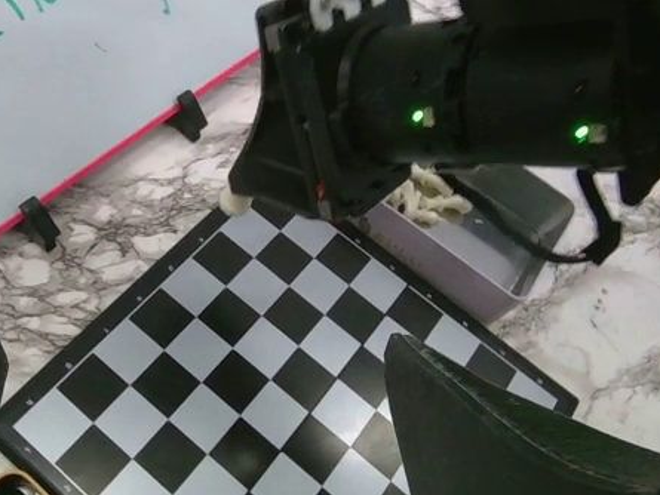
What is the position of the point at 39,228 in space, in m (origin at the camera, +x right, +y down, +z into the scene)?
(-0.189, -0.012, 0.396)

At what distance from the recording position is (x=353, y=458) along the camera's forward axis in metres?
0.404

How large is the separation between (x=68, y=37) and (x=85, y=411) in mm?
242

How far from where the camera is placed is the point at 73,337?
0.399 meters

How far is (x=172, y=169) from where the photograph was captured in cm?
48.8

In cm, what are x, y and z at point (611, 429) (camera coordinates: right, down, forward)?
(20.0, 13.1, 49.6)

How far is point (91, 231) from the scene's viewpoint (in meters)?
0.440

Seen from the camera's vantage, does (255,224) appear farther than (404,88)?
Yes

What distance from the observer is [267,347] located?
42.1 cm

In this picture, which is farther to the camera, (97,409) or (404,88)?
(97,409)

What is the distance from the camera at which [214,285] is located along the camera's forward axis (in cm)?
43.2

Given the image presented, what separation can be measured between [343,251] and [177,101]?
6.65 inches

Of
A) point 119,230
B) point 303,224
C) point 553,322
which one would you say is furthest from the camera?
point 553,322

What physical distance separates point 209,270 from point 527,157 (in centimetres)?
25.1

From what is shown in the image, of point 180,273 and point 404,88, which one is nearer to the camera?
point 404,88

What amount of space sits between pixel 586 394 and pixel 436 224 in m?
0.167

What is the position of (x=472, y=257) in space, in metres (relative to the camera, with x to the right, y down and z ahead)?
(0.109, 0.008, 0.533)

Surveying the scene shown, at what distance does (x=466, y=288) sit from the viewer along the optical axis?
18.89 inches

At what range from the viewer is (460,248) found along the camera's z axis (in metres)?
0.534

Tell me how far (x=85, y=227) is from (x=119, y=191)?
40 mm

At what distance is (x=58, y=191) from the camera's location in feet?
1.374

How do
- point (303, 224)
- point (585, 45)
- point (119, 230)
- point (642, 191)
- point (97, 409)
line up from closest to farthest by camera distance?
1. point (585, 45)
2. point (642, 191)
3. point (97, 409)
4. point (119, 230)
5. point (303, 224)

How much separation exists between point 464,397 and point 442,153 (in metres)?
0.166
